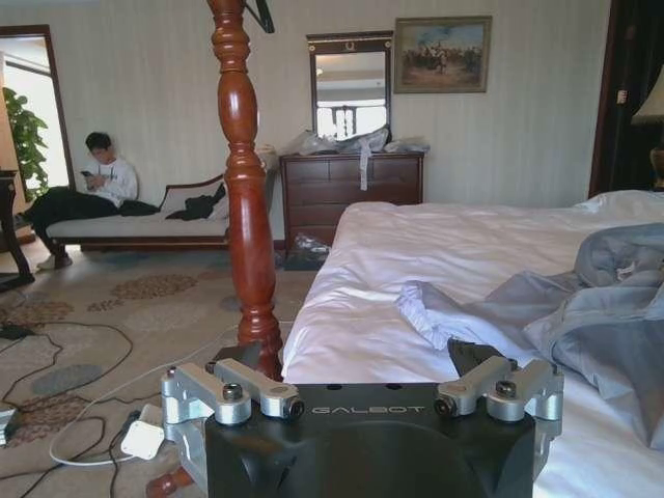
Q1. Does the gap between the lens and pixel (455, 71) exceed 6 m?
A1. no

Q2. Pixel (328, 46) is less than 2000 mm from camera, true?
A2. no

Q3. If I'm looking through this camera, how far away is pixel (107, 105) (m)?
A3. 3.848 m

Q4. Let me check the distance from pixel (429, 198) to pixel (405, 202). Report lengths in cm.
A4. 56.3 cm

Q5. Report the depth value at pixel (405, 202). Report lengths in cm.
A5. 337.8 cm

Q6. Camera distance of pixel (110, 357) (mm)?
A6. 1853 mm

